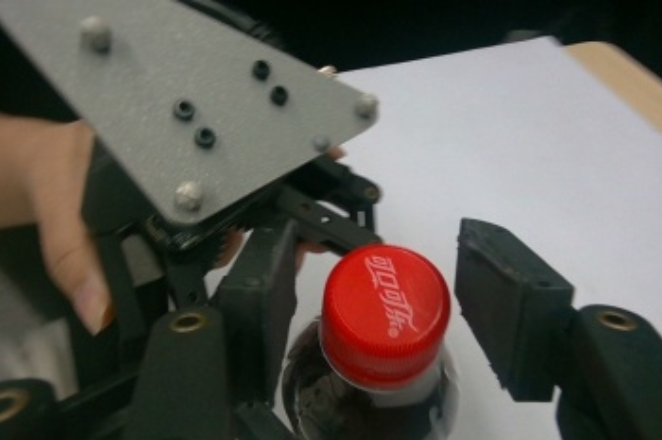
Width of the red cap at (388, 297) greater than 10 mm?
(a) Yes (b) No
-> (a) Yes
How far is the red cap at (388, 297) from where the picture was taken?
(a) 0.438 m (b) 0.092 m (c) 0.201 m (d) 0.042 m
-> (b) 0.092 m
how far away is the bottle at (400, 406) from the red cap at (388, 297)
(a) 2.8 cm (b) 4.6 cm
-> (b) 4.6 cm
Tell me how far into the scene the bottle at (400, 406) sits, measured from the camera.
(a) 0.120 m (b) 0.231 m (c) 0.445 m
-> (a) 0.120 m
